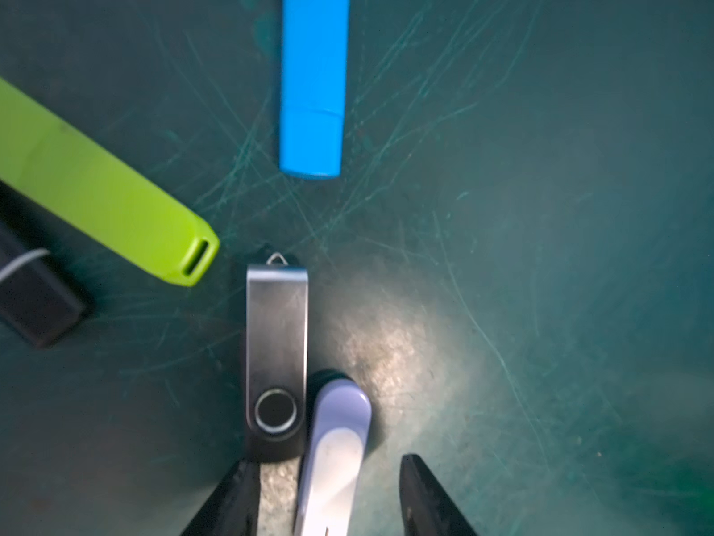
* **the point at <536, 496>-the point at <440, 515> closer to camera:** The point at <440, 515>.
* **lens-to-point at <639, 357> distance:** 0.135 m.
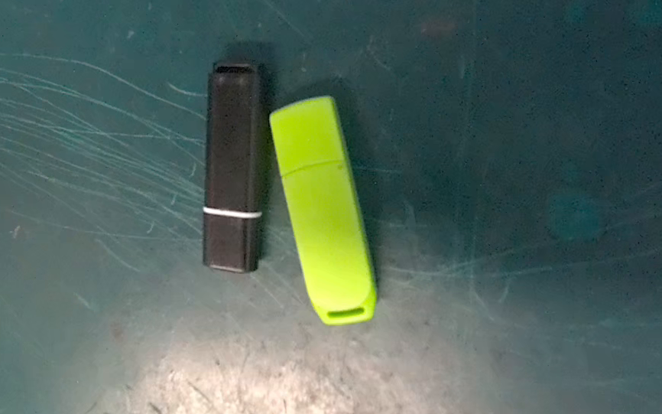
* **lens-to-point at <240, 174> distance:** 0.148 m.
